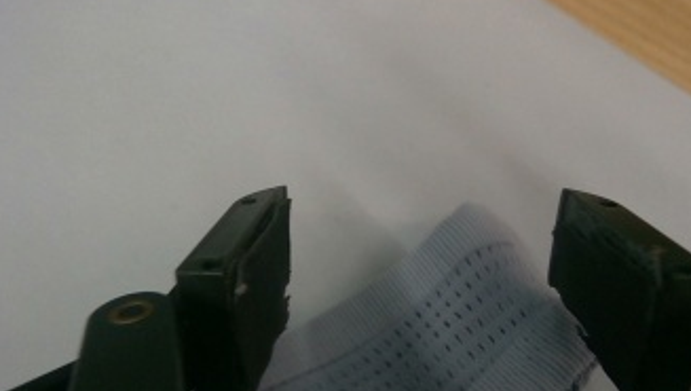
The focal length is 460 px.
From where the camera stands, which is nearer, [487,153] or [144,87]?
[487,153]

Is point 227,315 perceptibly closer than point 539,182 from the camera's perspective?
Yes

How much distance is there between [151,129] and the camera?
16.4cm

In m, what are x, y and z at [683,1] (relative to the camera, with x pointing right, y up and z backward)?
(0.148, 0.085, -0.191)

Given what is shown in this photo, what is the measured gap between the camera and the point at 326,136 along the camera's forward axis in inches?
6.13

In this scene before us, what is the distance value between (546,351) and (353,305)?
0.148 feet

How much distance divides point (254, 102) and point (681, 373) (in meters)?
0.14

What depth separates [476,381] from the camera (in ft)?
0.30

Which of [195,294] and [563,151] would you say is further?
[563,151]

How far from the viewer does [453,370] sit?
9.4cm

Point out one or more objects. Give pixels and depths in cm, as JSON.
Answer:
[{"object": "perforated ribbed hem", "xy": [434, 364], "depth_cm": 9.7}]

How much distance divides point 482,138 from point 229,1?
11.5cm

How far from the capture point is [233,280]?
69 mm

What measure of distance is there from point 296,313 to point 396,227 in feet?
0.13

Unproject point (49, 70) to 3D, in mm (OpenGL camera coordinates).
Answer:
(-111, 47, -179)

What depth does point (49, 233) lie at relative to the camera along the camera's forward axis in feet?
0.49

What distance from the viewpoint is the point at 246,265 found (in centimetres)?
7.4

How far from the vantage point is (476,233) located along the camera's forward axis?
110mm
